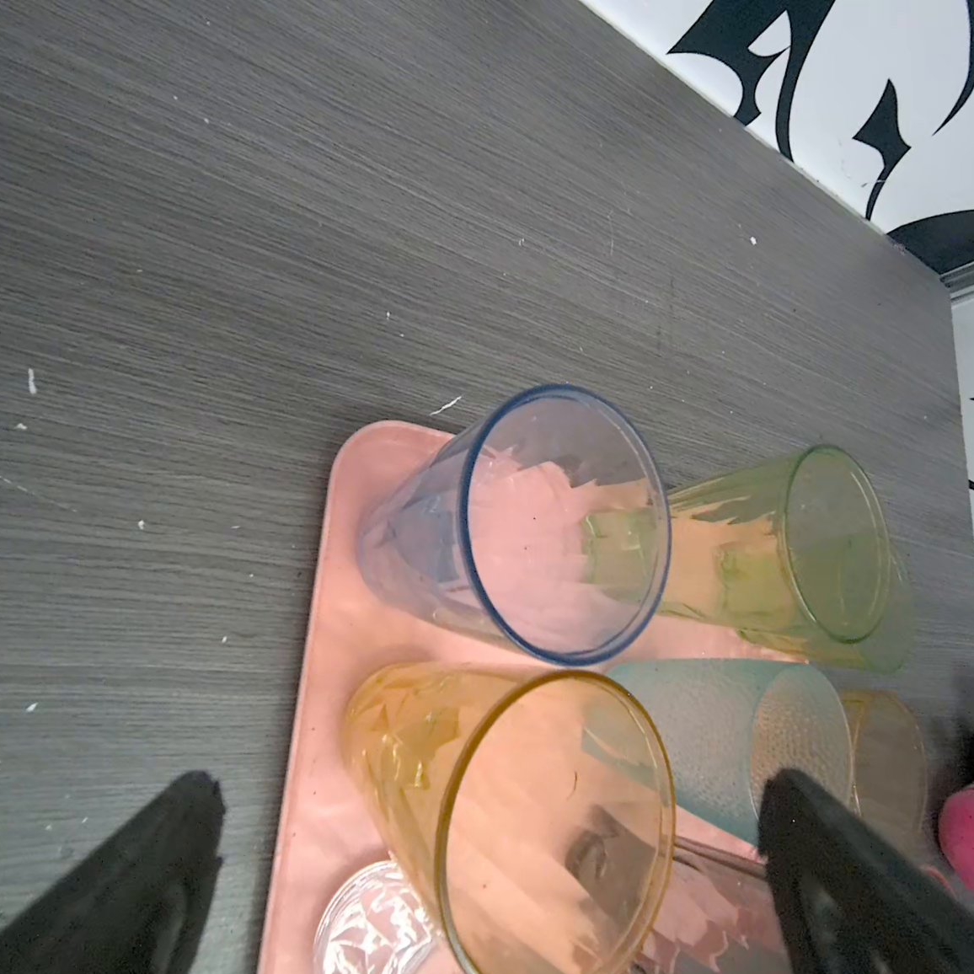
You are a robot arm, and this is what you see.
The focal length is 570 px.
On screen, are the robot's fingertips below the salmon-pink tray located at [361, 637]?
yes
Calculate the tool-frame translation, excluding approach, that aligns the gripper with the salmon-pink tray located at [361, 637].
left by 5.9 cm, then down by 10.1 cm
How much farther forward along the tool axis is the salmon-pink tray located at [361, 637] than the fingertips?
15.7 cm
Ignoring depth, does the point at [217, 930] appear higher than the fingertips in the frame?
no
